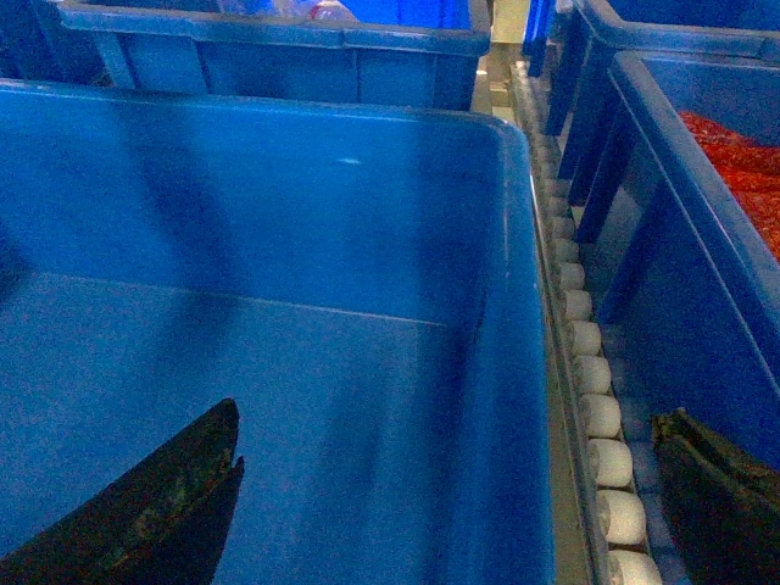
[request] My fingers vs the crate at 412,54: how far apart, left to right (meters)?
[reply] 0.005 m to the left.
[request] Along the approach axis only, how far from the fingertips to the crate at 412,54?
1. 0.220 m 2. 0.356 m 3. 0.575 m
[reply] 2. 0.356 m
